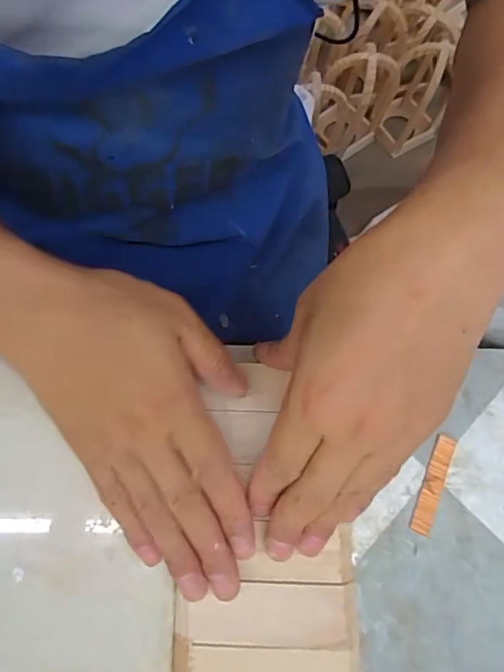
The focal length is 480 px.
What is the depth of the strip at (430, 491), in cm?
28.2
